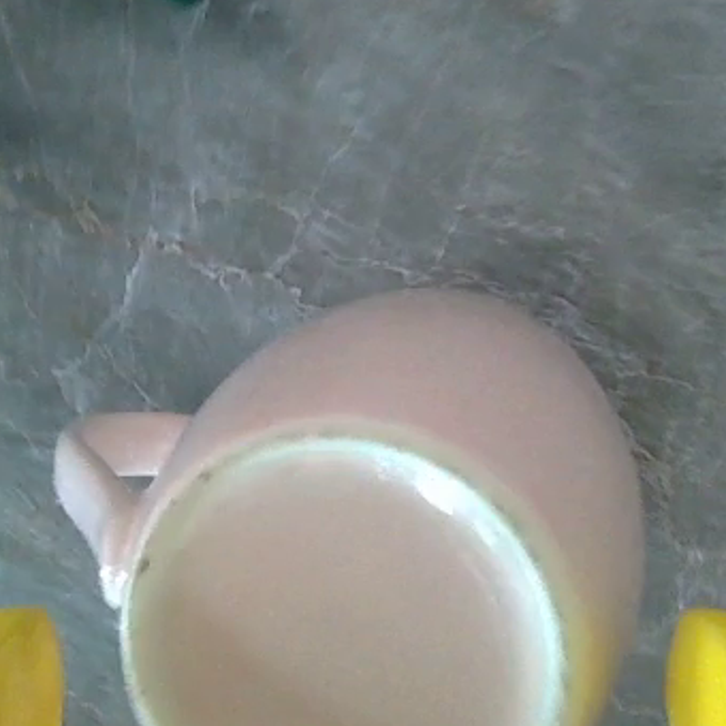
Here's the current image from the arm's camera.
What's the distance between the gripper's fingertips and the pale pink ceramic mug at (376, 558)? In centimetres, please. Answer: 1.1 centimetres
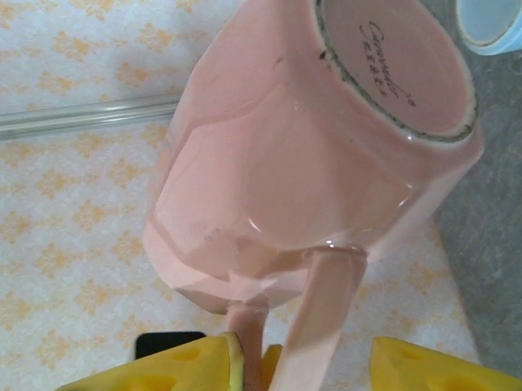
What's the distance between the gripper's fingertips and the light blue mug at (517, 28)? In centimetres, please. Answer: 30.4 centimetres
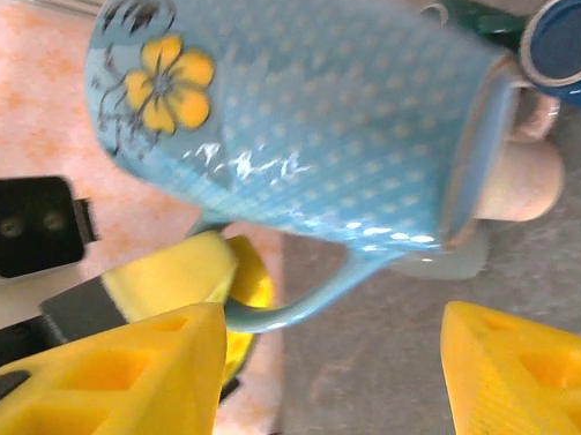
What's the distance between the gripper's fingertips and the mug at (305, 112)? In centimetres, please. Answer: 4.5 centimetres
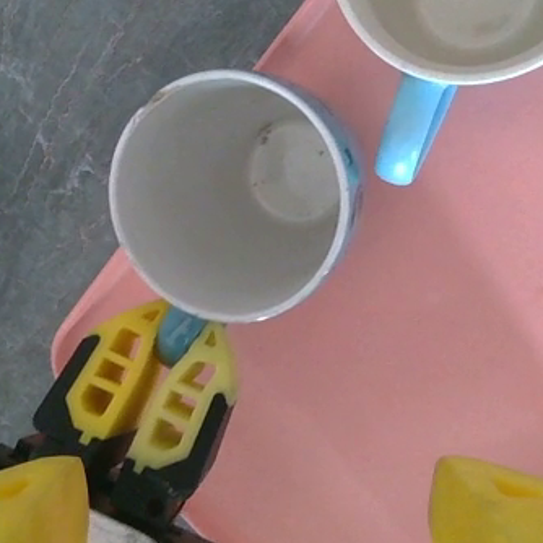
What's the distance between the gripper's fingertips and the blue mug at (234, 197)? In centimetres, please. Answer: 19.9 centimetres
